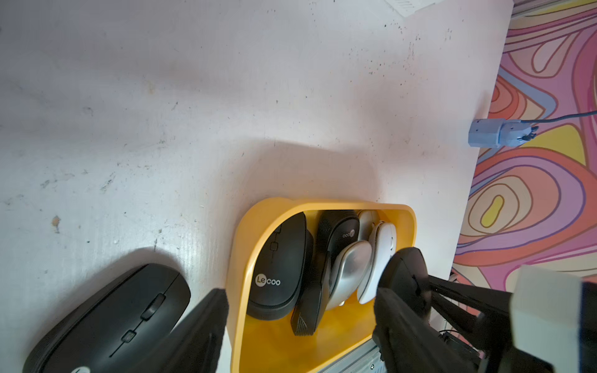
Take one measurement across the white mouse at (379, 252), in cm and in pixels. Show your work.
Actual size ≈ 10.2 cm
Edge pixels: (369, 300), (387, 222)
Size in the image = √((387 − 369)² + (300 − 222)²) = 80 px
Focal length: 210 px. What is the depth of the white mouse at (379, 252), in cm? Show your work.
Depth = focal length × actual size ÷ size in the image = 210 × 10.2 ÷ 80 = 26.8 cm
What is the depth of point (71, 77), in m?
0.124
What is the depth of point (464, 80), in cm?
43.3
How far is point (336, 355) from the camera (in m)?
0.226
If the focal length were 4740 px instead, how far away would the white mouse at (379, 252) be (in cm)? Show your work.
Depth = focal length × actual size ÷ size in the image = 4740 × 10.2 ÷ 80 = 604.4 cm
